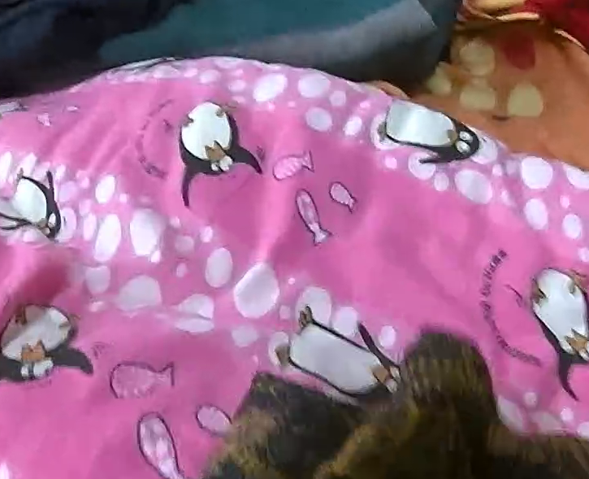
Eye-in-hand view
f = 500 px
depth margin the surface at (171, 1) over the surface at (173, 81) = 0.075 metres
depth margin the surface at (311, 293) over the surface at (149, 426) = 0.078 metres
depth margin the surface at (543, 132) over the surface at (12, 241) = 0.126 metres
